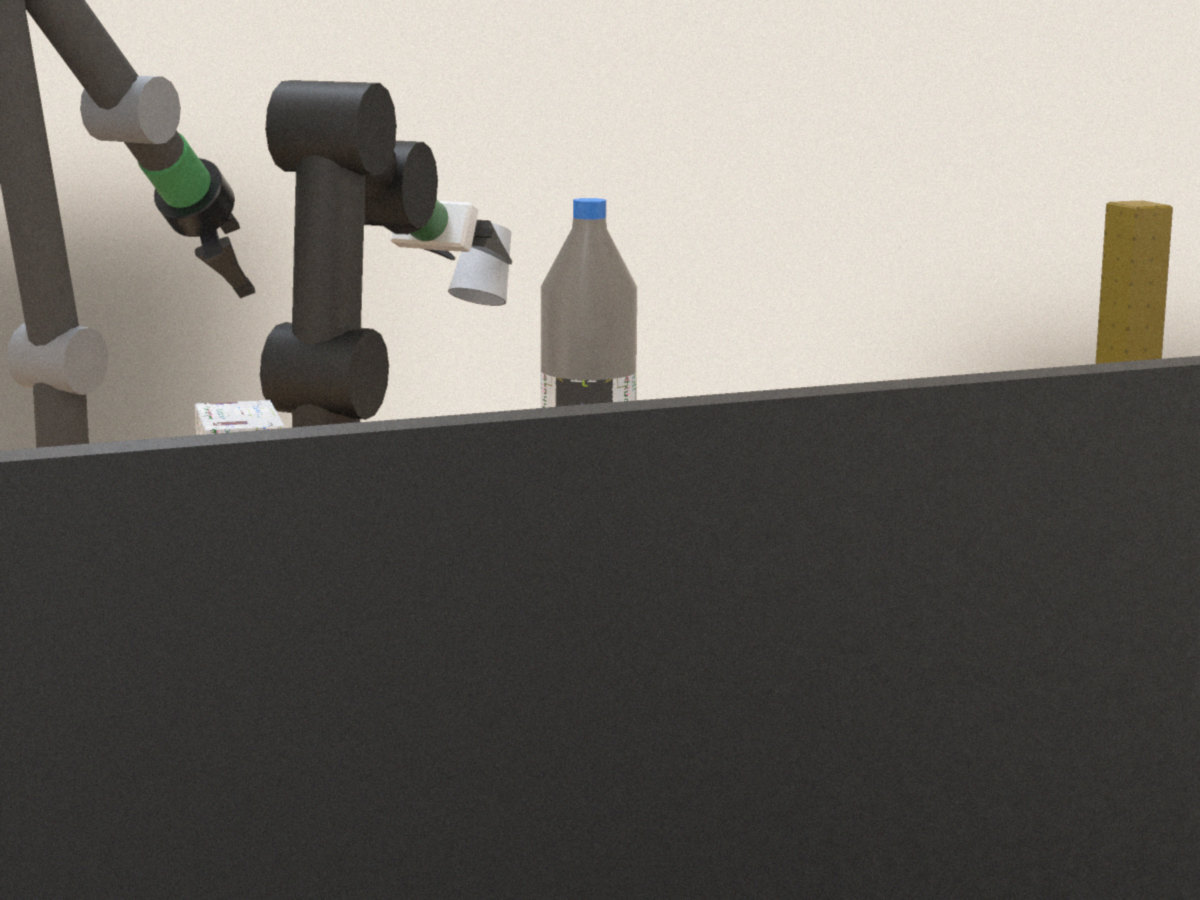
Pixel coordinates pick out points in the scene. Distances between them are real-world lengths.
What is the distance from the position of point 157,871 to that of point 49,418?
1122mm

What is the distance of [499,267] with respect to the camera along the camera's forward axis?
2443mm

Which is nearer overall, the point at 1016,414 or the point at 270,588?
the point at 270,588

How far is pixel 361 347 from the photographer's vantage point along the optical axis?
2.060 m

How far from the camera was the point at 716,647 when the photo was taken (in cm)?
96.8

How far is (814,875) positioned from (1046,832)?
5.44 inches

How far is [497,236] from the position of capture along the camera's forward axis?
2.372m

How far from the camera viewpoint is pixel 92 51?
1.876m

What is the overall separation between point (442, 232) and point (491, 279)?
0.435 ft

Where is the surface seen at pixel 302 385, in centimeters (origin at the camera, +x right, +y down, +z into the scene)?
(-30.1, -6.5, 206.0)

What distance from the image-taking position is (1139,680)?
1.072 m

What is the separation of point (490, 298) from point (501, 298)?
4.8 cm

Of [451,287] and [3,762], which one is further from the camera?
[451,287]

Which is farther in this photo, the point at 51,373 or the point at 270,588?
the point at 51,373

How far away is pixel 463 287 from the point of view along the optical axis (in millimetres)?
2428

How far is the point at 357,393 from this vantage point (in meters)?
2.060

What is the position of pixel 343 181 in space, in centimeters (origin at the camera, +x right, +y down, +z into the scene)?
(-25.8, -27.0, 204.2)

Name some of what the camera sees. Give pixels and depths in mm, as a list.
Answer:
- cup (482,275): 2430 mm
